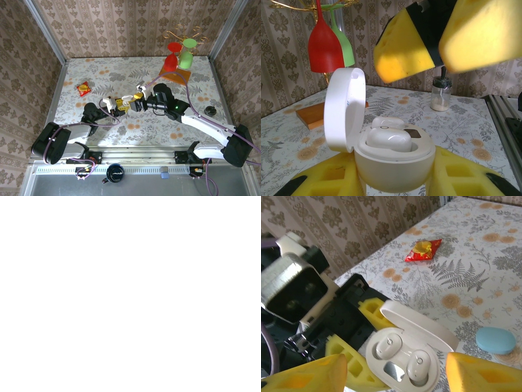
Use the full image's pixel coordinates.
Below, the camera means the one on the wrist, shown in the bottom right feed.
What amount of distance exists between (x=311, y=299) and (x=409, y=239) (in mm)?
526

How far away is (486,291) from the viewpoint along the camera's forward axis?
37.1 centimetres

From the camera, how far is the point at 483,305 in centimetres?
35.3

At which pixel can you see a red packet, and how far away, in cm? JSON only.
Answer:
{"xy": [424, 250], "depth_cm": 50.9}

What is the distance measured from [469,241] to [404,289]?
23.9 centimetres

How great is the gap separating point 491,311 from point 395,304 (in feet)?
0.987

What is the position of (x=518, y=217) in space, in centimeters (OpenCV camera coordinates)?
(36.5, -22.0, 48.4)

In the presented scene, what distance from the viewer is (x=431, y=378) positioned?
11.7cm

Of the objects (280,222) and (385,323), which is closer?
(385,323)

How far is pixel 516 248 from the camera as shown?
0.415 m

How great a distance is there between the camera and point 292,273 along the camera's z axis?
116 mm

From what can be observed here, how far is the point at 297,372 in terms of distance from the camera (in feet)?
0.233

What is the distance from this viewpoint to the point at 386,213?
0.666m

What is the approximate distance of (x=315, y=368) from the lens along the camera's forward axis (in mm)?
74

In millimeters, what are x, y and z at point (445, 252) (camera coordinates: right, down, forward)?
(159, -123, 500)

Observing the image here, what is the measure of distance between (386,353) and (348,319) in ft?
0.243

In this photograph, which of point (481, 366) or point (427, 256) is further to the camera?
point (427, 256)
